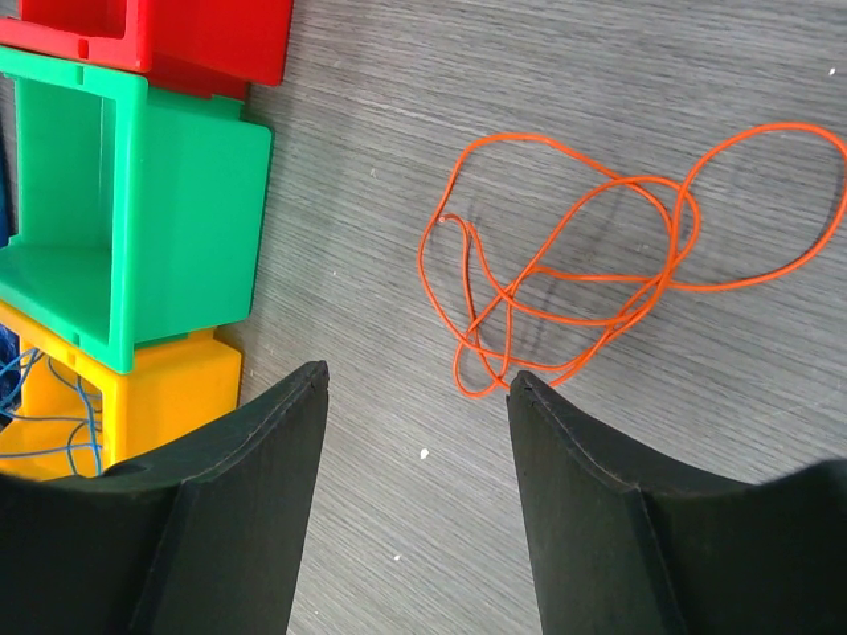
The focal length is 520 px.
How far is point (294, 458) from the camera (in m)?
0.11
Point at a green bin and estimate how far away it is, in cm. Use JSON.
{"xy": [134, 250], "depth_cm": 20.3}
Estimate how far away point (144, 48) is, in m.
0.18
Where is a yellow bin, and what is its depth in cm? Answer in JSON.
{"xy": [180, 386], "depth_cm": 25.2}
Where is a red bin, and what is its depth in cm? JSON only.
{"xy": [195, 46], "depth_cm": 20.2}
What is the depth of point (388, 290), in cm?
23.9
